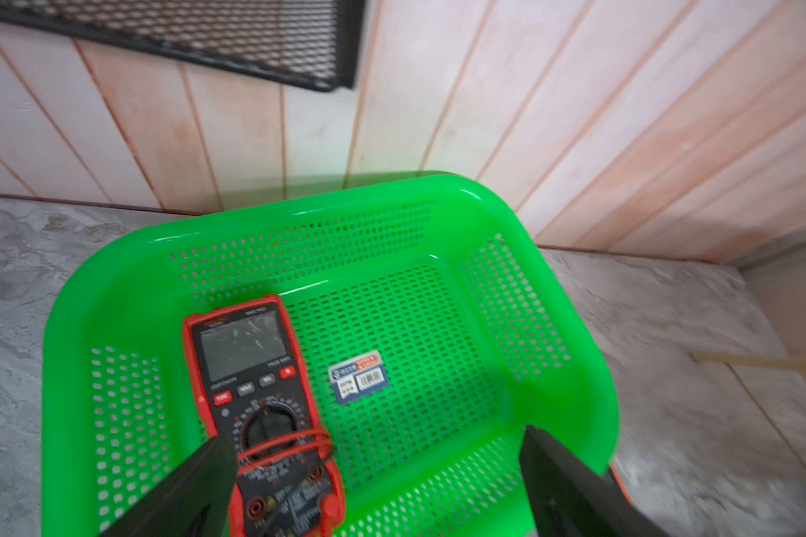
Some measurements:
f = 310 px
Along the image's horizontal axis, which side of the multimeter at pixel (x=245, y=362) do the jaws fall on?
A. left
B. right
B

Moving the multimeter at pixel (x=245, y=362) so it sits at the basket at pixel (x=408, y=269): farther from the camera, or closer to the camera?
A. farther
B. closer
A

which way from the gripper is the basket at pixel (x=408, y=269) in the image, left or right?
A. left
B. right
B

